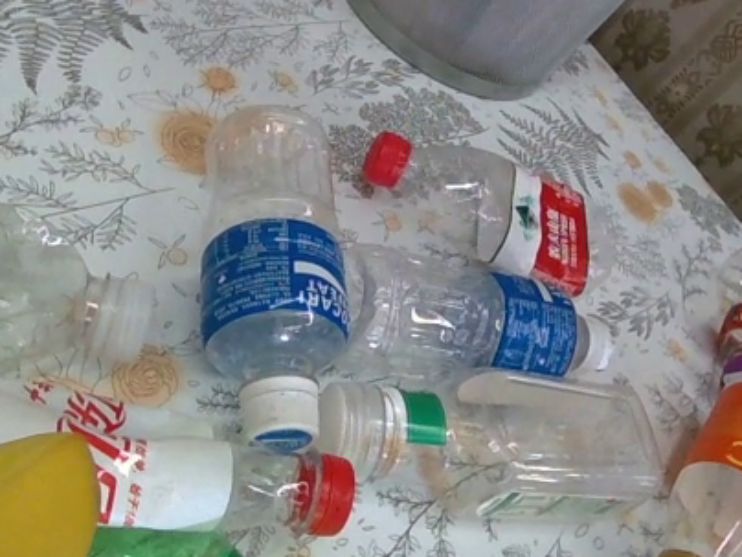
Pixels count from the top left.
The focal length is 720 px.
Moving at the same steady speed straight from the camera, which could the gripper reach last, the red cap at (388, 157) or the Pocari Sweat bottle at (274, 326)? the red cap
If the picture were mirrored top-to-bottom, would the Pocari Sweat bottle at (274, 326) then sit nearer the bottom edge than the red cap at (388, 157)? no
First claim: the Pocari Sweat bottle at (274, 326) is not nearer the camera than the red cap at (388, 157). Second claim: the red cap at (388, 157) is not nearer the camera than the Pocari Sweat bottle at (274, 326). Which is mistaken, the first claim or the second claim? the first claim
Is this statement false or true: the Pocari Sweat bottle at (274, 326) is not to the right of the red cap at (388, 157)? true
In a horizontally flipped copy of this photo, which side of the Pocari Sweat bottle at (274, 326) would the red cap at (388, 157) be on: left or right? left
